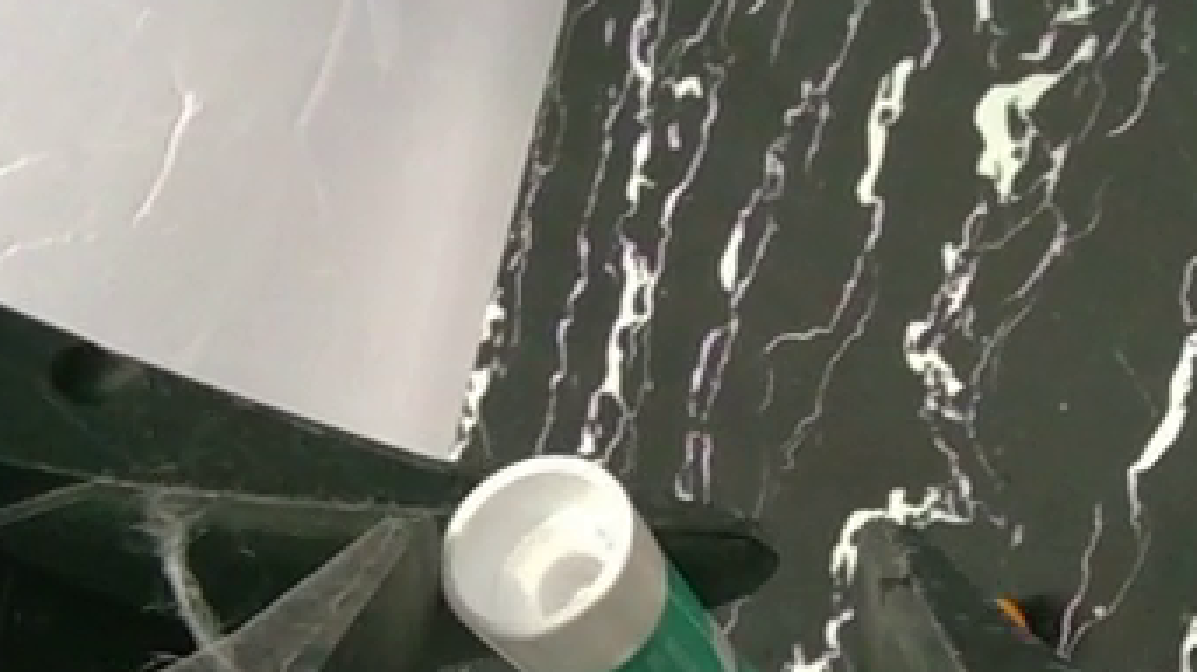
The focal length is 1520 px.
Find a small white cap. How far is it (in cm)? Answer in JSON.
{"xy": [547, 554], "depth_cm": 14.5}
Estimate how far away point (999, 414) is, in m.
0.49
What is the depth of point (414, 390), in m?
0.73
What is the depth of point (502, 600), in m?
0.14
